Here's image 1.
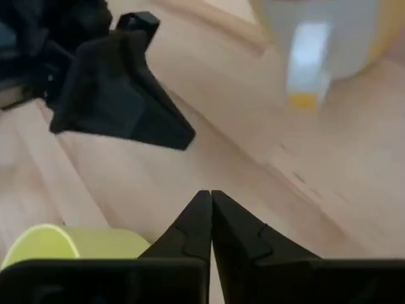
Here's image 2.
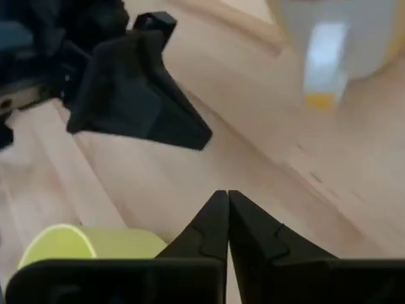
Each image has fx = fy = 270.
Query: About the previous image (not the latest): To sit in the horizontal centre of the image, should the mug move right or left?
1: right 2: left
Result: 2
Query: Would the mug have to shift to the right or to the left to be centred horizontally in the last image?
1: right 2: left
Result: 2
